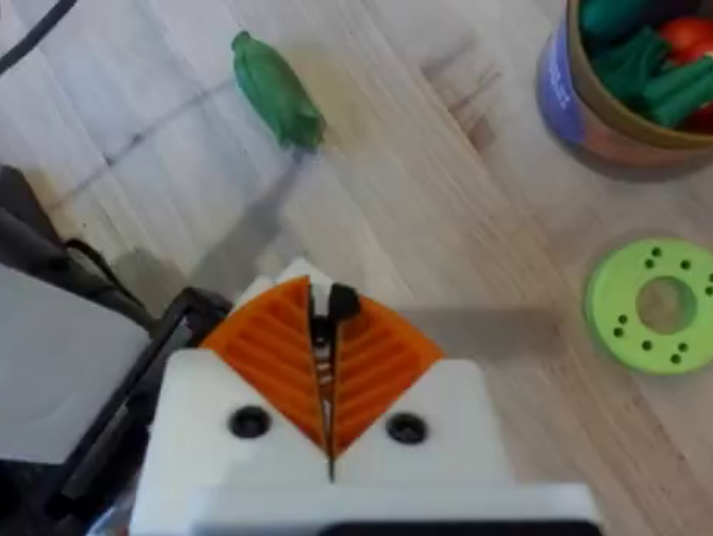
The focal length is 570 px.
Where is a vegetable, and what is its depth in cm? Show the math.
Pixel: (278, 91)
Opposite edges: (236, 36), (314, 149)
Apparent size = √((314 − 236)² + (149 − 36)²) = 137 px
Physical size ≈ 9.4 cm
Distance from the camera = focal length × physical size ÷ apparent size = 570 × 9.4 ÷ 137 = 39.1 cm
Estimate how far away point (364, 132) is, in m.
0.41
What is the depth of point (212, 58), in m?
0.42
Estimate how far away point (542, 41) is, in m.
0.40
